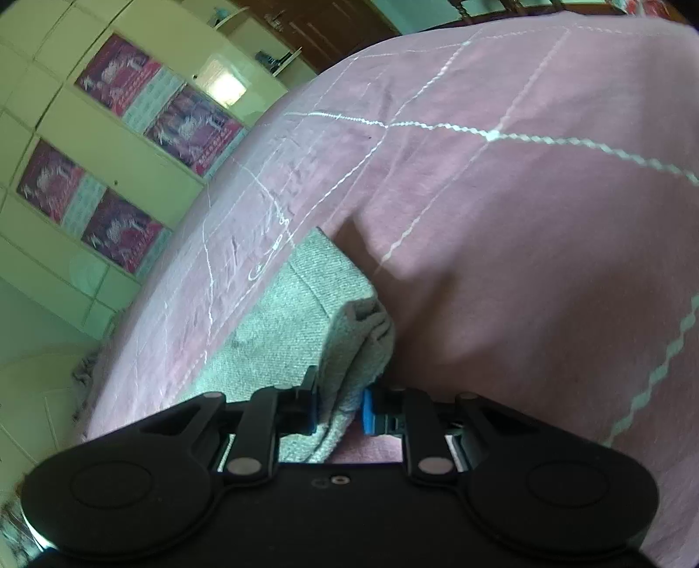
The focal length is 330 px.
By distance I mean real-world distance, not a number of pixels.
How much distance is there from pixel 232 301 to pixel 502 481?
1.251ft

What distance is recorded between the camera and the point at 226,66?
1.58 m

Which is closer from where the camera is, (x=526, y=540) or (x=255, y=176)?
(x=526, y=540)

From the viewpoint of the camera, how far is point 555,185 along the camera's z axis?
139 mm

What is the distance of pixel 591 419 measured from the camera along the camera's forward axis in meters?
0.09

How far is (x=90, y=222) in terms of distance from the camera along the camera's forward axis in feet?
5.40

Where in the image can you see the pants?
[306, 323]

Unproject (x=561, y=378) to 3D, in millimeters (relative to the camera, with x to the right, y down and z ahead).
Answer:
(82, 29, 103)

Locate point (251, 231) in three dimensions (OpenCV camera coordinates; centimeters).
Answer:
(-14.1, -10.6, 46.7)

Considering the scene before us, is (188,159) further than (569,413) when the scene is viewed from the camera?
Yes

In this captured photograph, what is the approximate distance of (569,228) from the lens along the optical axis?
0.411 ft

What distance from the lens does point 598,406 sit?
87mm

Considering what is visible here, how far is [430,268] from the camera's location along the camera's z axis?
182mm

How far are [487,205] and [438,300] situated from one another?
0.07m

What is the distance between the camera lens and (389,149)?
299 millimetres

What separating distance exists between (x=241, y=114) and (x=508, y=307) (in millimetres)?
2178

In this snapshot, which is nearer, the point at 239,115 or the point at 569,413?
the point at 569,413

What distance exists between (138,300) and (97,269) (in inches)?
45.26
